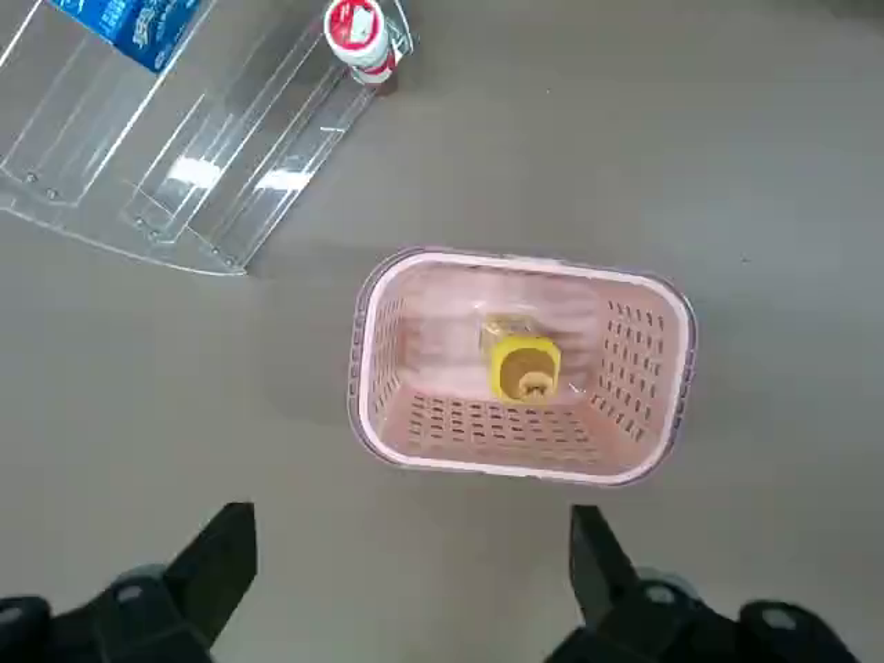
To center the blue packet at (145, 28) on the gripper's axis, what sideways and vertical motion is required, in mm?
198 to the left, then 234 up
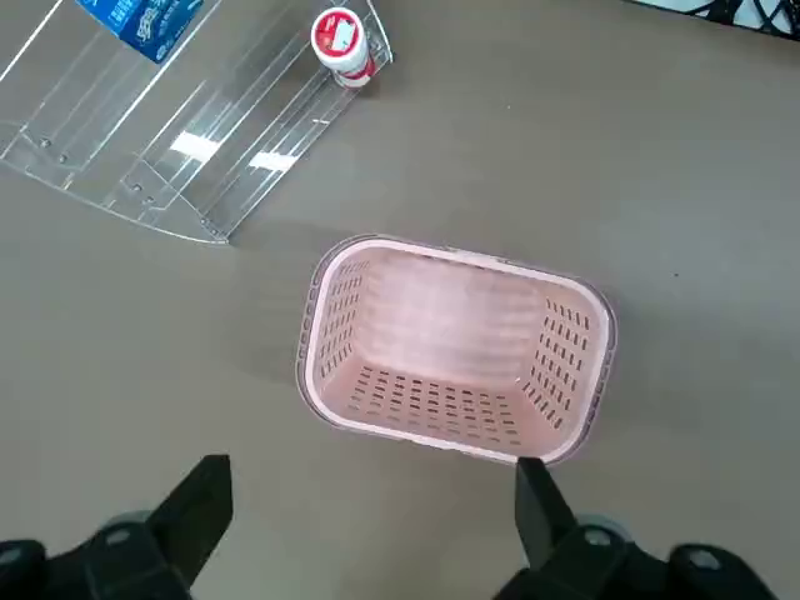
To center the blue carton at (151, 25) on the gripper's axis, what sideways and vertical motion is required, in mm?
195 to the left, then 244 up
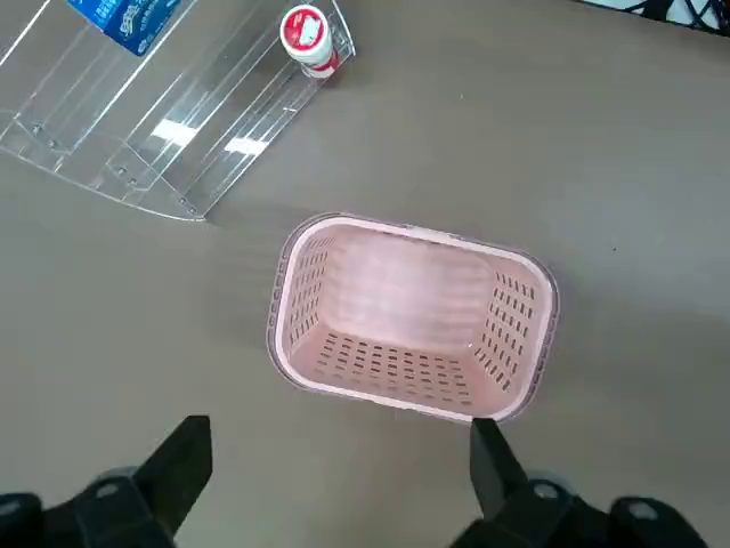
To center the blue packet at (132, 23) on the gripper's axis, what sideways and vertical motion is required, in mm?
199 to the left, then 243 up
